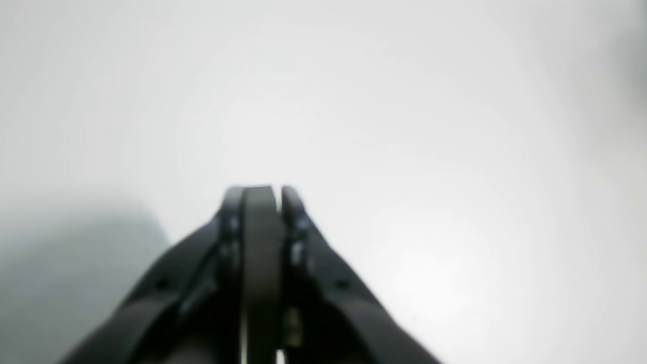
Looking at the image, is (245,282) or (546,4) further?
(546,4)

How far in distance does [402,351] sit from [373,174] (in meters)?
0.100

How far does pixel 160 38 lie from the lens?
0.154m

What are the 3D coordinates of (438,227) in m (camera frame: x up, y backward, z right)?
(-0.017, -0.169, 0.040)

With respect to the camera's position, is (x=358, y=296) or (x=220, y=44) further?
(x=220, y=44)

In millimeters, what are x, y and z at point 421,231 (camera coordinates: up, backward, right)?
(-18, -166, 34)

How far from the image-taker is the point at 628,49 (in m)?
0.213

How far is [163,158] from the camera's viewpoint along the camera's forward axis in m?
0.147

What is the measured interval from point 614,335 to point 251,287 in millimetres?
153

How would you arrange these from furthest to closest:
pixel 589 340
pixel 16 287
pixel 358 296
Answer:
pixel 589 340 → pixel 16 287 → pixel 358 296

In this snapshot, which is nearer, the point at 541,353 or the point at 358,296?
the point at 358,296

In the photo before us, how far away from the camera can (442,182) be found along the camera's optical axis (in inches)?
6.82

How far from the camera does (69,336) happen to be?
124 mm

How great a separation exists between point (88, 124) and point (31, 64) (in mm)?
27

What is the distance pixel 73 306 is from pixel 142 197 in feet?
0.131

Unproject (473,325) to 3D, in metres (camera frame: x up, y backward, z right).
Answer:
(-0.050, -0.164, 0.052)

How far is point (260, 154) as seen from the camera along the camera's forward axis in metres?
0.156

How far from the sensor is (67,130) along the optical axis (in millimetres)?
139

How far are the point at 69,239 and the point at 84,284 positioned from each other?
0.051 feet

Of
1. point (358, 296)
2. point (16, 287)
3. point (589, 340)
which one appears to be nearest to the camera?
point (358, 296)

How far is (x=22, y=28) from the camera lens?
0.140 metres

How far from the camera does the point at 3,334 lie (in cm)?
12.1

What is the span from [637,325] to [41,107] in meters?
0.226
